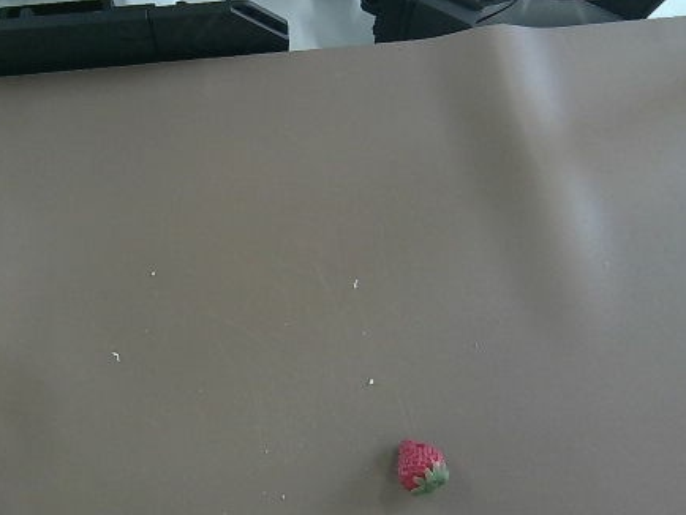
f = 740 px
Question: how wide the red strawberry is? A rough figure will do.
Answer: Around 31 mm, I'd say.

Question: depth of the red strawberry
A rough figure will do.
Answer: Depth: 468 mm.

